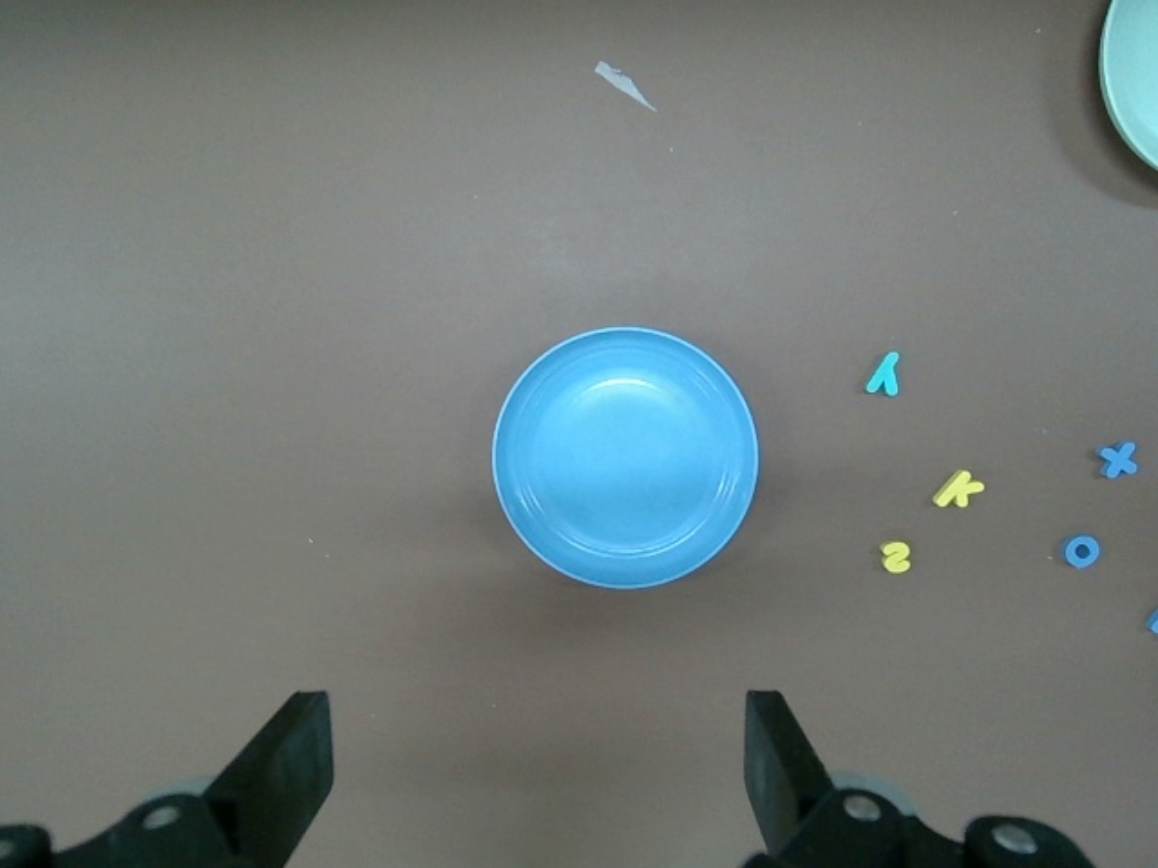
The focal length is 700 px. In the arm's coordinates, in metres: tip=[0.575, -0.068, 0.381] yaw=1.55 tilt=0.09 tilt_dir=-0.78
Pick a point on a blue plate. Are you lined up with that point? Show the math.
Blue plate: pixel (625, 434)
Where the gripper would land: (602, 445)
Gap right in the image ≈ 0.017 m
Gap up in the image ≈ 0.008 m
Image right, in the arm's axes = (cos(yaw), sin(yaw)) = (cos(1.55), sin(1.55)) = (0.021, 1.000)
Image up, in the arm's axes = (-sin(yaw), cos(yaw)) = (-1.000, 0.021)
Move = gap right × image right + gap up × image up = 0.017 × (0.021, 1.000) + 0.008 × (-1.000, 0.021) = (-0.008, 0.017) m
Goal = tip + move = (0.575, -0.068) + (-0.008, 0.017) = (0.567, -0.051) m
Distance to move = √((-0.008)² + 0.017²) = 0.019 m
Lined up (within 0.02 m)? 0.019 < 0.02, so yes
